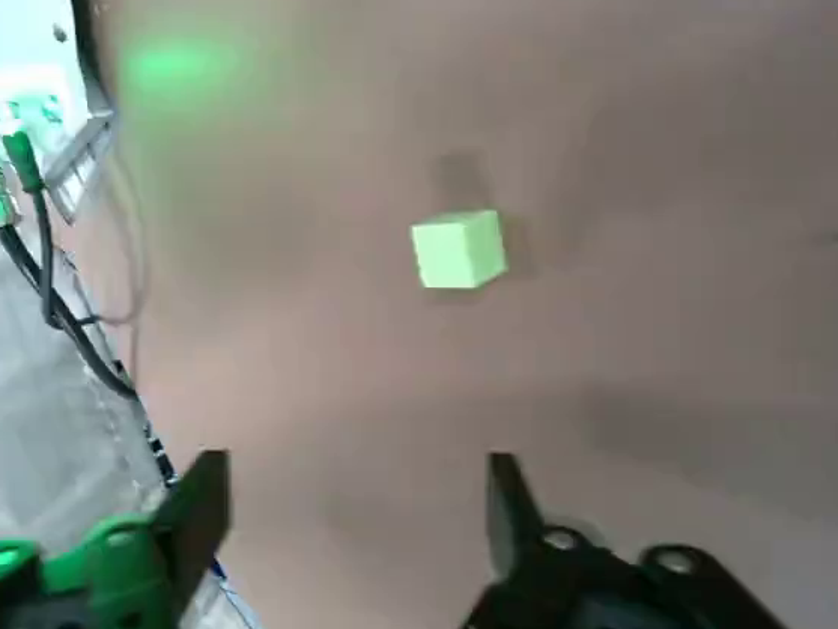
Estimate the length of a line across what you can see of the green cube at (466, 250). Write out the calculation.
Physical size: about 2.8 cm
Endpoints: (415, 258), (503, 245)
Apparent size = sqrt((503 - 415)^2 + (258 - 245)^2) = 89 px
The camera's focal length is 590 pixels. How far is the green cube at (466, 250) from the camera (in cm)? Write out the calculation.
Depth = focal length * physical size / apparent size = 590 * 2.8 / 89 = 18.6 cm
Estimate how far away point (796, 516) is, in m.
0.150
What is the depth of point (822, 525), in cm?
14.7
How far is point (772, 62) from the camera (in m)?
0.124
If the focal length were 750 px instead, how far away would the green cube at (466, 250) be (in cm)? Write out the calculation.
Depth = focal length * physical size / apparent size = 750 * 2.8 / 89 = 23.6 cm
